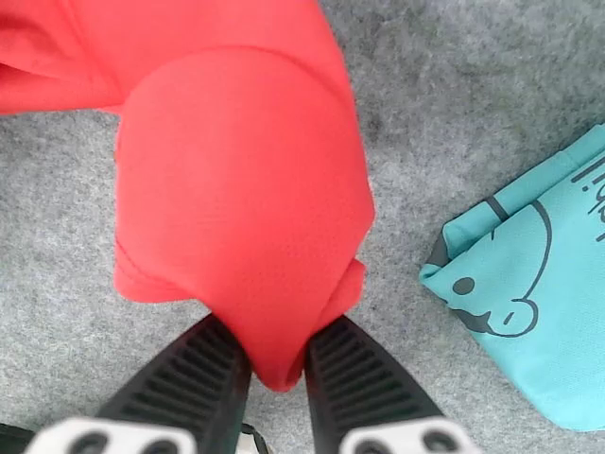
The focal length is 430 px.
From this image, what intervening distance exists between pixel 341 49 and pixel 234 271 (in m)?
0.141

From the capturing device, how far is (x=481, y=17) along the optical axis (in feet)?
0.654

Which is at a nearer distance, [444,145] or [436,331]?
[444,145]

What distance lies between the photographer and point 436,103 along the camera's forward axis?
0.697 feet

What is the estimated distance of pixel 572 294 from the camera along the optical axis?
22.1 centimetres

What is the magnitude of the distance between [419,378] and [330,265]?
19.7cm

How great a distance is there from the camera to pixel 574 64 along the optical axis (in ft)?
0.676

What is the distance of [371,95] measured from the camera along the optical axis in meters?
0.211

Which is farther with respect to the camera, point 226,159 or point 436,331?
point 436,331

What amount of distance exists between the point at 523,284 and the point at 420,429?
0.559 ft

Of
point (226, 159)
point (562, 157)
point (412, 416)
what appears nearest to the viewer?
point (412, 416)

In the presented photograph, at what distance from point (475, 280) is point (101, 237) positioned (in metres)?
0.200

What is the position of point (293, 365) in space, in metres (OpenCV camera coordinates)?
(-0.002, 0.037, 0.113)

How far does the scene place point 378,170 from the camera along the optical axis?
22.4 centimetres

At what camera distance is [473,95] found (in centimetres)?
21.1

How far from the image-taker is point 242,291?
10.7cm

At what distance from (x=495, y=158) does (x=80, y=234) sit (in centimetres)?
22.5

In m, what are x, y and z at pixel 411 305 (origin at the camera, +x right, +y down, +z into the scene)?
(0.066, 0.048, 0.251)

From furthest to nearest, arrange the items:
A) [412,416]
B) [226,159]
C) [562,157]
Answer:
[562,157] → [226,159] → [412,416]

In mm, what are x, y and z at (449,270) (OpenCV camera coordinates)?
(76, 24, 219)

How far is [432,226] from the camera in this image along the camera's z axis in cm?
23.5

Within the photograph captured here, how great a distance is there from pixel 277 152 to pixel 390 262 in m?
0.155

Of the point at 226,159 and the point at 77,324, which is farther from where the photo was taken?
the point at 77,324
